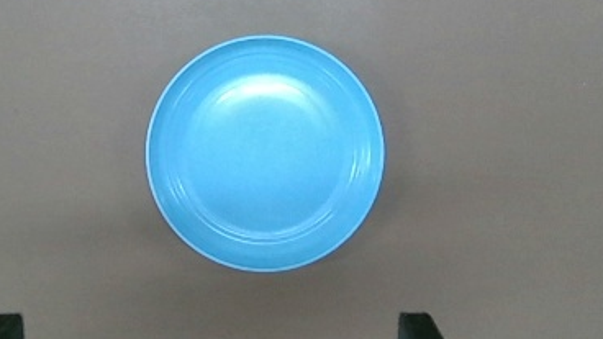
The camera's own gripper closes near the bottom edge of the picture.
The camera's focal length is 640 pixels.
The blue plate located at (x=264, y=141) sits 37.9 centimeters from the gripper's fingertips.
